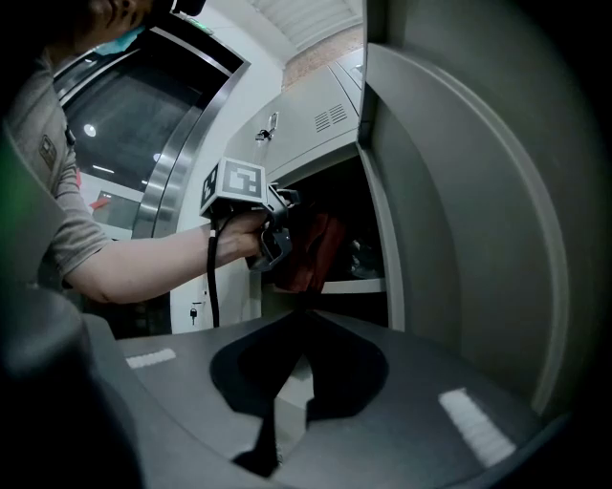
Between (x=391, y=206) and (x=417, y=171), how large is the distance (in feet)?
0.237

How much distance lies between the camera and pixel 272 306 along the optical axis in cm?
30.3

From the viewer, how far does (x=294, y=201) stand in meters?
0.246

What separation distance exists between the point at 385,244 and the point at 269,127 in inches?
18.23

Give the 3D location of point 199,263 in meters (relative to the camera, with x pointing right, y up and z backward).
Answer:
(-0.135, -0.030, -0.159)

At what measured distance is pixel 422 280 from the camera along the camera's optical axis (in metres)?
0.100

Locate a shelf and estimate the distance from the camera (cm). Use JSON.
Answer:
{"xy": [359, 284], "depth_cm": 20.9}

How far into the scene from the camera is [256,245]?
20.2cm

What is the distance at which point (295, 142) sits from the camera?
28.4 centimetres

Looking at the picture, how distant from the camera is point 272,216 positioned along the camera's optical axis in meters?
0.190

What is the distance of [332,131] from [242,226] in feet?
0.770

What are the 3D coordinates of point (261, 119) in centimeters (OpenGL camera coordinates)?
(-16.2, 44.1, -42.9)

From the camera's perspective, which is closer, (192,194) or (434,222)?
(434,222)

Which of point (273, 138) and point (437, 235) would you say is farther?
point (273, 138)

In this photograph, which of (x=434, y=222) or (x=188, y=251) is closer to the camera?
(x=434, y=222)

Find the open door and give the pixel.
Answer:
(459, 211)

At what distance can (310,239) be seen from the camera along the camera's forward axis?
265 mm

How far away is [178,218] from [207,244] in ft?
1.407

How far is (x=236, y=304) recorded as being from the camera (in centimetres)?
28.6
